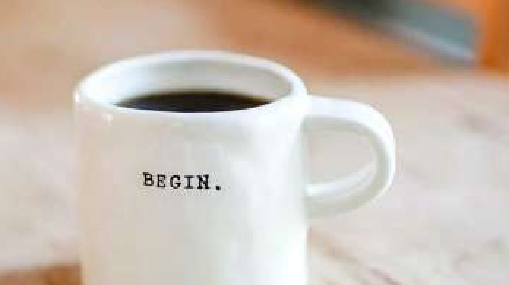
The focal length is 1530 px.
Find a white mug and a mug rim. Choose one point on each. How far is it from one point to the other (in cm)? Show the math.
White mug: at (208, 196), depth ≈ 54.4 cm
Mug rim: at (190, 56), depth ≈ 60.4 cm
Difference in the image plane ≈ 5.0 cm
Depth difference = 60.4 - 54.4 = 6.0 cm
Total distance = sqrt(difference in the image plane^2 + depth difference^2) = sqrt(5.0^2 + 6.0^2) = 7.8 cm
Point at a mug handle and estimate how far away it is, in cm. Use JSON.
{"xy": [366, 174], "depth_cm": 56.8}
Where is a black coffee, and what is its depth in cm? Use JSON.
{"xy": [193, 101], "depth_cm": 58.8}
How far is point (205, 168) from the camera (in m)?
0.542
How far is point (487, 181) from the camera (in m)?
0.711
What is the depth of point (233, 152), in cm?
54.2
